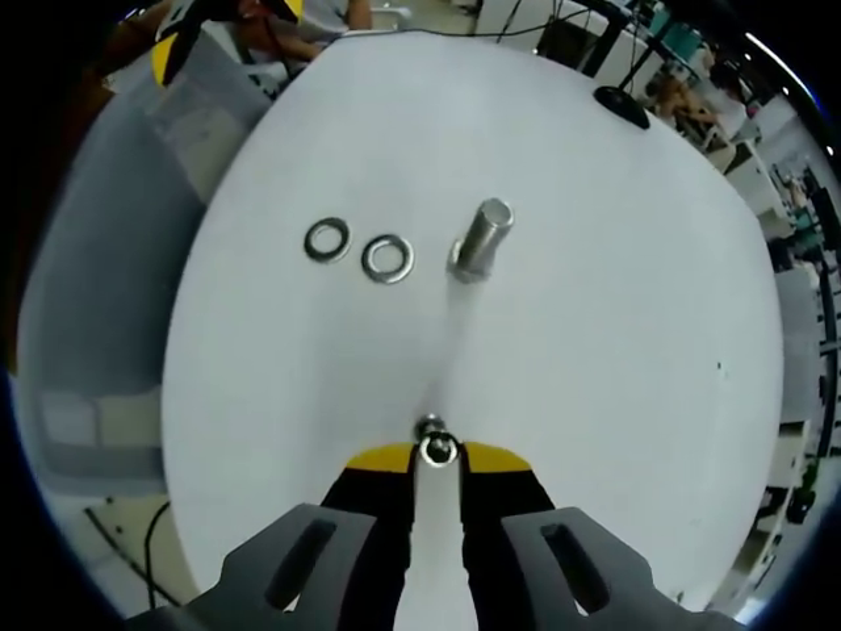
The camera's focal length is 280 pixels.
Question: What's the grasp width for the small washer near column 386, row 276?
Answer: 3.5 cm.

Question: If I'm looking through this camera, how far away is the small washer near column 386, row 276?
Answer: 18.1 cm.

